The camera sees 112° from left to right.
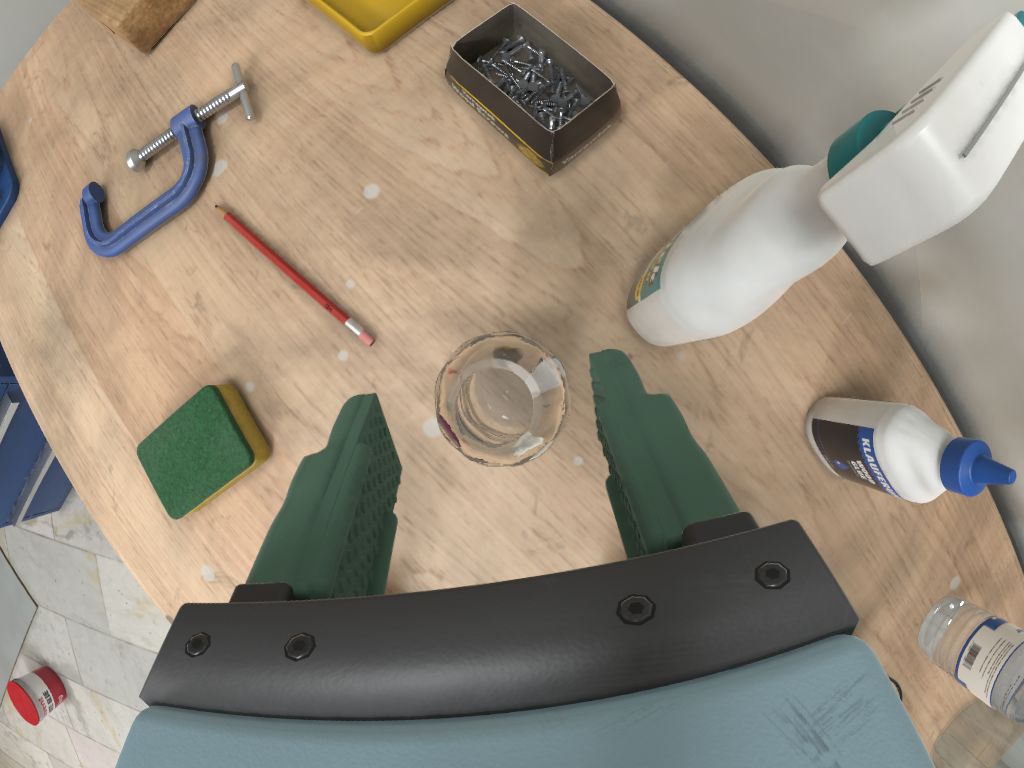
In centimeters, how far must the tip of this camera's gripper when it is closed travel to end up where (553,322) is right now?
19.8

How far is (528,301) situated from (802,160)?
9.09 inches

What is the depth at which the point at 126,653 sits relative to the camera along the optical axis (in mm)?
1293

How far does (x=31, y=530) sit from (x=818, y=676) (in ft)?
7.39

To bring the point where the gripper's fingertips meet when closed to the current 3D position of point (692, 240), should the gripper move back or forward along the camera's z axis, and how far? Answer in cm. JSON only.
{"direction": "forward", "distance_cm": 6.7}

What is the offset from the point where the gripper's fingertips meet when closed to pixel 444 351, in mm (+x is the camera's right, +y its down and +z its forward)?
(-38, -30, 192)

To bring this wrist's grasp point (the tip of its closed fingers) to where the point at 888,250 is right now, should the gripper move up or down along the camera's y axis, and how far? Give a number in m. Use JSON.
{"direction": "up", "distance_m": 0.041}

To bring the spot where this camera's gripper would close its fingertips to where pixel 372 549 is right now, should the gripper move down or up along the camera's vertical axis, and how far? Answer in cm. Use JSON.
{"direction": "down", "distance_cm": 3.1}

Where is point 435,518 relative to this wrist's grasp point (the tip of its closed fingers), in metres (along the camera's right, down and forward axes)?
(-0.046, 0.083, 0.195)

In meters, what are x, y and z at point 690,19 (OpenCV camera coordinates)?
(0.125, -0.256, 0.292)

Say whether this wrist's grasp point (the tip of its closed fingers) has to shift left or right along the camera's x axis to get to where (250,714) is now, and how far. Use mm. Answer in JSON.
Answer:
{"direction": "left", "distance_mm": 26}

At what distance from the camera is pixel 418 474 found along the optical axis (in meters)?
0.35

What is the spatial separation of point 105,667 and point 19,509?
2.338ft

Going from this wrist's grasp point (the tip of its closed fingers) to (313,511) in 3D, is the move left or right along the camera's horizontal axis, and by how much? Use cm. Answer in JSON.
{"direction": "left", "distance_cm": 3.4}

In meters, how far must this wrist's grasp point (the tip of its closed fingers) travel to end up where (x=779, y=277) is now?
0.13

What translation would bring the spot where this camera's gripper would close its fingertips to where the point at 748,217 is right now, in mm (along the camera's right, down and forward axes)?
(97, -73, 28)

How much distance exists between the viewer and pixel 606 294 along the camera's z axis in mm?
340

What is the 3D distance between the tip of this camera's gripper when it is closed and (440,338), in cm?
20.0

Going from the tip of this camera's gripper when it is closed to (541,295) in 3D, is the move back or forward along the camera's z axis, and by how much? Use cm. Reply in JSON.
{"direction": "forward", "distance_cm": 18.9}

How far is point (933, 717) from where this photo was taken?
0.34m
